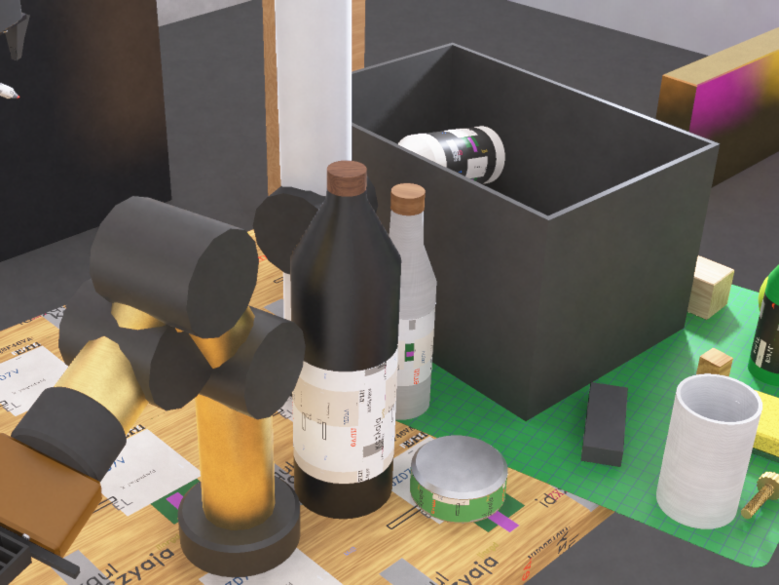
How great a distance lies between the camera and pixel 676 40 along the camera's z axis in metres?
4.92

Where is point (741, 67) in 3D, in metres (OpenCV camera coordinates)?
(1.091, -0.696, 3.556)

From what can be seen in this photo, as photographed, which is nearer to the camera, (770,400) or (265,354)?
(265,354)

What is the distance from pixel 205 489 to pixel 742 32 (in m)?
4.29

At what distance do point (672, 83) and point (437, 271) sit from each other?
2.53 meters

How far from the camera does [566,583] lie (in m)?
2.22

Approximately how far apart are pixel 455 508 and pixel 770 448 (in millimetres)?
315

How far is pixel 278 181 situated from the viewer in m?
3.19

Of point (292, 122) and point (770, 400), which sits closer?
point (292, 122)

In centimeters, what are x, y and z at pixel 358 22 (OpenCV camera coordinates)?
(-8.4, -73.7, 313.8)

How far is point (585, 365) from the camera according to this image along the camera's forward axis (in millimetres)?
1148

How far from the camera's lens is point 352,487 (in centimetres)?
97.1

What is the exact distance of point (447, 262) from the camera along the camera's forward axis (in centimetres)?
112.1

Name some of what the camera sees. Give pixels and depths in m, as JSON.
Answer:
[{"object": "mug", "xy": [708, 450], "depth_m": 0.949}, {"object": "block", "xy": [605, 424], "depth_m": 1.081}]

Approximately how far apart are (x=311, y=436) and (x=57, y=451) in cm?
26.6

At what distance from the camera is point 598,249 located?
1.07 m

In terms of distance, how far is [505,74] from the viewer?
4.364 feet

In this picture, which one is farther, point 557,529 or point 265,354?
point 557,529
